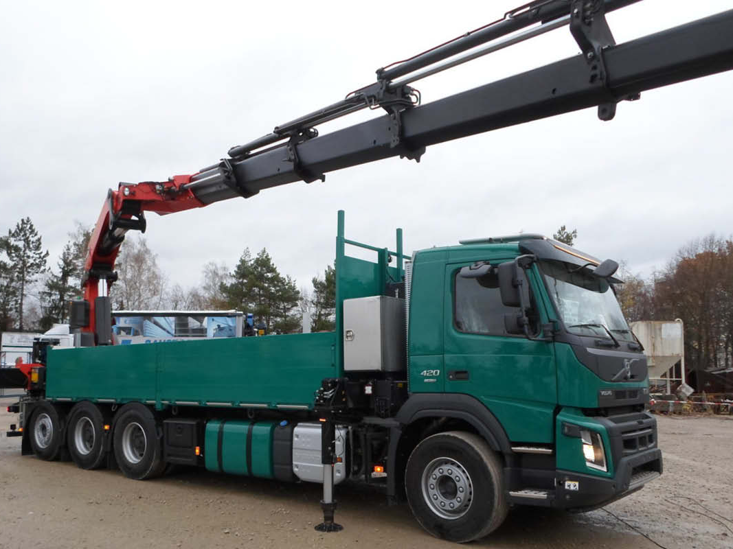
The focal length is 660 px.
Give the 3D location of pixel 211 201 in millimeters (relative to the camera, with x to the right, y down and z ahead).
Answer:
(-2255, -1067, 9563)

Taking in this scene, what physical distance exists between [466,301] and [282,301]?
97.4 ft

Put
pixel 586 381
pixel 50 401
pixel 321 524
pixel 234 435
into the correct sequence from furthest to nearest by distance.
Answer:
pixel 50 401 → pixel 234 435 → pixel 321 524 → pixel 586 381

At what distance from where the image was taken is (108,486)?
9.18 metres

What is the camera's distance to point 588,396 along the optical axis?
231 inches

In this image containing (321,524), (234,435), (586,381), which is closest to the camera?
(586,381)

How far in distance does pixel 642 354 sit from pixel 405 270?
2.66m

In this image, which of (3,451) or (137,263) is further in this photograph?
(137,263)

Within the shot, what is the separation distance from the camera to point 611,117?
543 centimetres

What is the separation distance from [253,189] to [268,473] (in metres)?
3.64

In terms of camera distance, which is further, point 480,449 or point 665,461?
point 665,461

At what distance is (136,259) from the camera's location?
1947 inches

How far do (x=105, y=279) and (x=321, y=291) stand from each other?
17.6 meters

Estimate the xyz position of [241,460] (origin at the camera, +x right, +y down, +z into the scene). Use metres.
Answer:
(-1.60, 2.38, 8.37)

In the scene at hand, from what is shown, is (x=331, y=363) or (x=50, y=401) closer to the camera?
(x=331, y=363)

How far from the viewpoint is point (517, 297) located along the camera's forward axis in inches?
237

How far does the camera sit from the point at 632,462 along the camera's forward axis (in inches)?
237

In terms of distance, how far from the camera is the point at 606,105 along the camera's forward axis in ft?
17.8

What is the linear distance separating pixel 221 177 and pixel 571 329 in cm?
518

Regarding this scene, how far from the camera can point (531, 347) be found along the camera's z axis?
6.16 metres

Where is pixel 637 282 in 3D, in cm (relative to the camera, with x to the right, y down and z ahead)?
(2199, 64, 5405)

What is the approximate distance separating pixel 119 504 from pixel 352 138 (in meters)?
5.24

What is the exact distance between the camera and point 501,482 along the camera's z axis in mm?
6130
